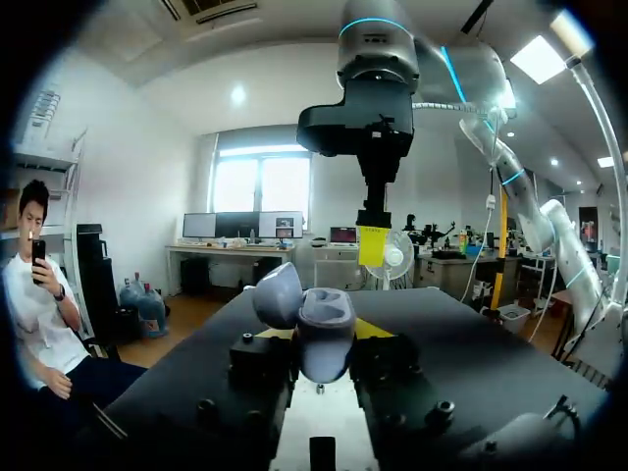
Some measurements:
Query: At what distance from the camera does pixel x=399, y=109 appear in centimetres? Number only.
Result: 15
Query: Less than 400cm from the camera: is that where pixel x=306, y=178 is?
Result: yes
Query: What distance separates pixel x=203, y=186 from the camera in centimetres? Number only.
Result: 277
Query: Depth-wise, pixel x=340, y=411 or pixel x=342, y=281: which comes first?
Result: pixel x=340, y=411
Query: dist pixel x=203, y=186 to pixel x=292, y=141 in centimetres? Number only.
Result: 155
